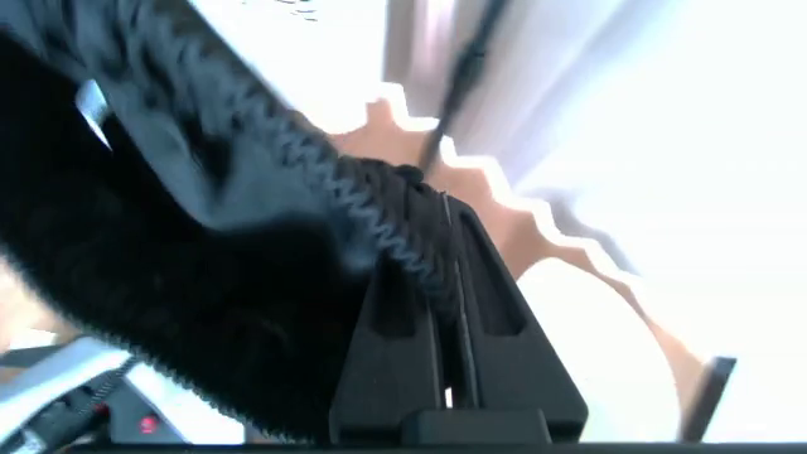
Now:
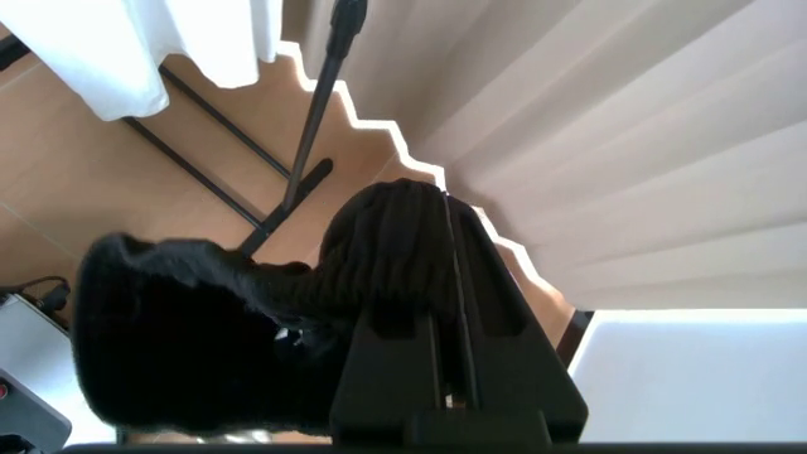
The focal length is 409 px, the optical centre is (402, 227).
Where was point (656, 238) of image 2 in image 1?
out of view
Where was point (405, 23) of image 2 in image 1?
[504, 59]
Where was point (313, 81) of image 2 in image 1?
[409, 122]
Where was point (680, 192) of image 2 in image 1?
out of view
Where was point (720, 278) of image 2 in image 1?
out of view
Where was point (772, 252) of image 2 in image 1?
out of view
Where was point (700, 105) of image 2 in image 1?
out of view
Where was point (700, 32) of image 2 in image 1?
out of view
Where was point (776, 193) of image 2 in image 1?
out of view
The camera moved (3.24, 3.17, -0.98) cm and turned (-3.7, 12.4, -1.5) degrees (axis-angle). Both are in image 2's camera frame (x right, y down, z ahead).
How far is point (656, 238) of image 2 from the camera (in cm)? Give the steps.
Same point in image 1: out of view, so can't triangulate
Depth ≈ 95.0 cm
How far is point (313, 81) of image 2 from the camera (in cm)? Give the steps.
Same point in image 1: (409, 122)
Lens distortion: small
Corrected for the turn = (409, 122) rotated by (3.7, -12.4, 1.5) degrees = (322, 90)
Shift in x = 322 − 313 = 9 px, too small to triangulate
Depth ≈ 122.4 cm
